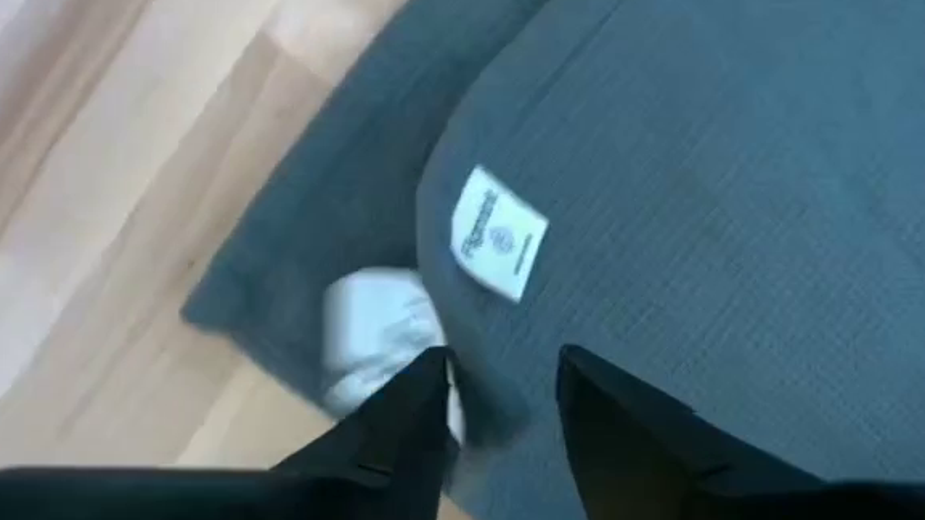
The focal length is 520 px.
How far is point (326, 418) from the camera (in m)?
0.149
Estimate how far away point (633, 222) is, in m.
0.157
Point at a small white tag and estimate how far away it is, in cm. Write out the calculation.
Position in the image: (497, 223)
Opposite edges: (455, 210), (535, 256)
Size in the image = √((535 − 455)² + (256 − 210)²) = 92 px
Real size ≈ 2.7 cm
Distance = focal length × real size ÷ size in the image = 520 × 2.7 ÷ 92 = 15.3 cm
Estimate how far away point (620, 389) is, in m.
0.082
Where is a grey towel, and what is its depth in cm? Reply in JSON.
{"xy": [712, 122], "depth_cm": 15.7}
